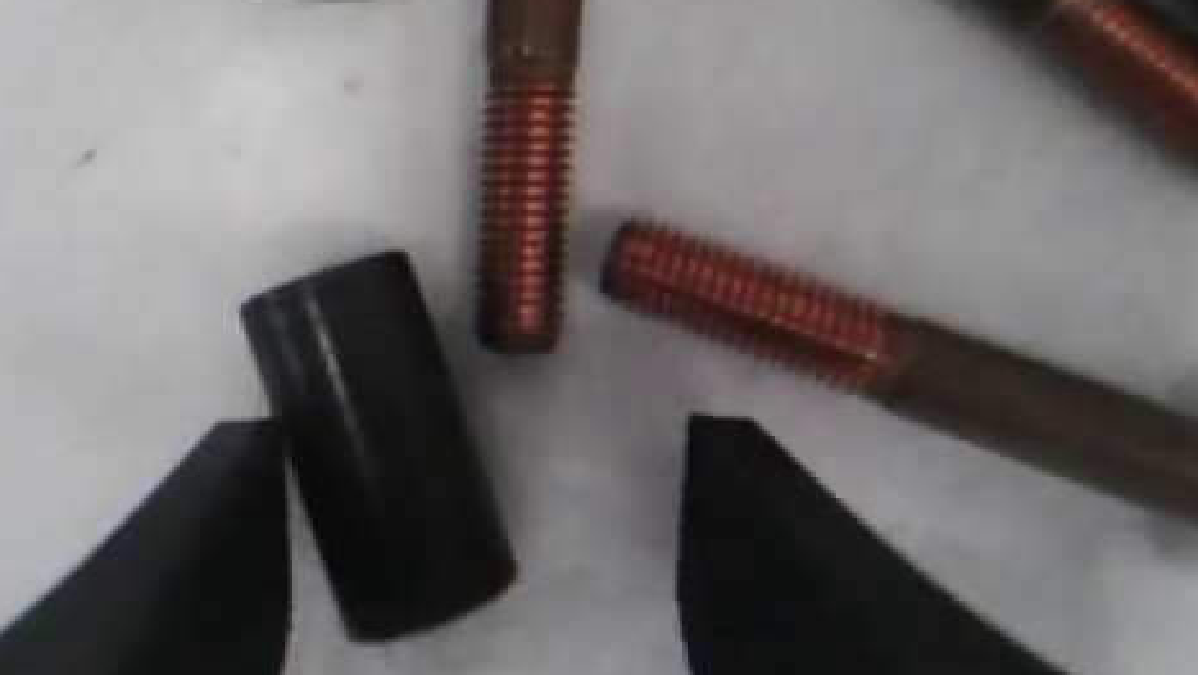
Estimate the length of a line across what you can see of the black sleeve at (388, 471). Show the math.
Real size ≈ 3.4 cm
Edge pixels: (321, 273), (441, 625)
Size in the image = √((441 - 321)² + (625 - 273)²) = 372 px
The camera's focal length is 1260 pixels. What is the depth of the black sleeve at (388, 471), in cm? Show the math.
Depth = focal length · real size / size in the image = 1260 · 3.4 / 372 = 11.5 cm
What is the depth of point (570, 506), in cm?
13.5
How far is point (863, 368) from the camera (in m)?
0.121
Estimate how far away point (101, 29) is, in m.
0.143
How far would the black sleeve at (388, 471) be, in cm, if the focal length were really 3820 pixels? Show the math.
Depth = focal length · real size / size in the image = 3820 · 3.4 / 372 = 34.9 cm
